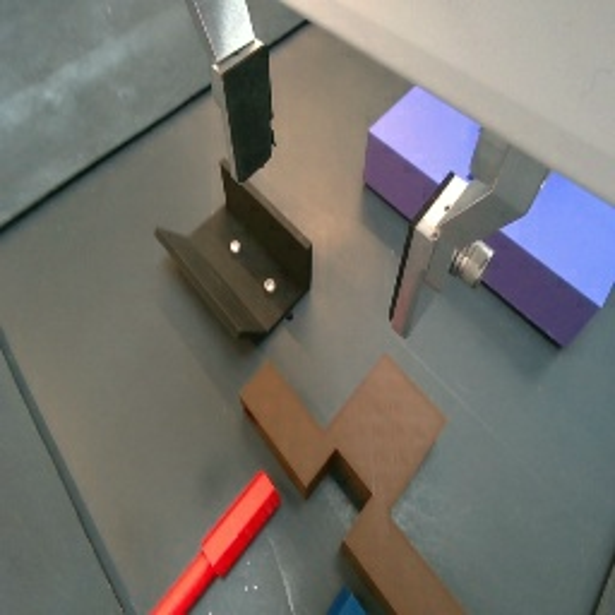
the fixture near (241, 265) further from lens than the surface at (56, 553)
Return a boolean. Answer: true
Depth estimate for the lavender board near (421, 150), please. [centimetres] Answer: Depth: 36.3cm.
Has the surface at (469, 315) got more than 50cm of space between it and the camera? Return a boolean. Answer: false
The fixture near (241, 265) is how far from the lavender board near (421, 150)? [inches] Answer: 7.6in
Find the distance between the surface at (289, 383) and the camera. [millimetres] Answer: Close to 319mm.
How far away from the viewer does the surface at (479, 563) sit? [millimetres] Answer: The camera is 260mm from the surface at (479, 563).
